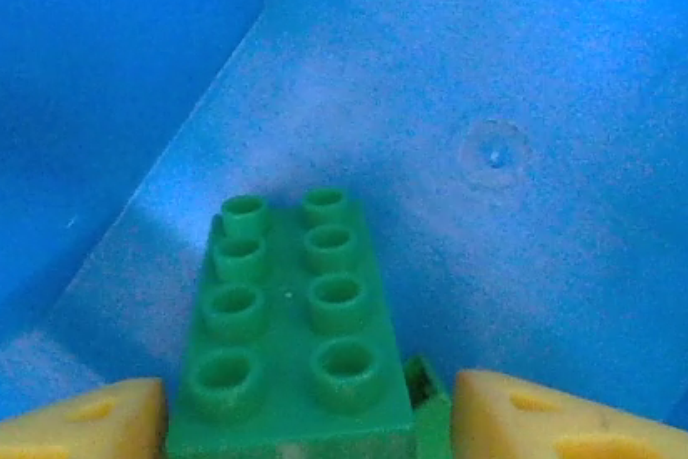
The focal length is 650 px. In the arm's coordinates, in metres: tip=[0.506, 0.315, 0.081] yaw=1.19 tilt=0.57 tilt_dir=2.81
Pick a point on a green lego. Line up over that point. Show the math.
Green lego: pixel (293, 441)
Spot straight below the gripper: (311, 406)
Gap right in the picture ≈ -0.002 m
Gap up in the picture ≈ 0.000 m
Picture right, in the arm's axes = (cos(yaw), sin(yaw)) = (cos(1.19), sin(1.19)) = (0.372, 0.928)
Picture up, in the arm's axes = (-sin(yaw), cos(yaw)) = (-0.928, 0.372)
Move = gap right × picture right + gap up × picture up = -0.002 × (0.372, 0.928) + 0.000 × (-0.928, 0.372) = (-0.001, -0.002) m
Goal = tip + move = (0.506, 0.315) + (-0.001, -0.002) = (0.505, 0.313) m
Length of the move = √((-0.001)² + (-0.002)²) = 0.002 m
Lined up before the move (within 0.02 m)? 0.002 < 0.02, so yes
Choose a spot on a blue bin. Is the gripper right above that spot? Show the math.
Blue bin: pixel (541, 104)
Spot straight below the gripper: (311, 406)
Gap right in the picture ≈ 0.052 m
Gap up in the picture ≈ 0.053 m
Picture right, in the arm's axes = (cos(yaw), sin(yaw)) = (cos(1.19), sin(1.19)) = (0.372, 0.928)
Picture up, in the arm's axes = (-sin(yaw), cos(yaw)) = (-0.928, 0.372)
Move = gap right × picture right + gap up × picture up = 0.052 × (0.372, 0.928) + 0.053 × (-0.928, 0.372) = (-0.030, 0.068) m
Goal = tip + move = (0.506, 0.315) + (-0.030, 0.068) = (0.476, 0.383) m
Length of the move = √((-0.030)² + 0.068²) = 0.074 m
Lined up (within 0.02 m)? 0.074 ≥ 0.02, so no
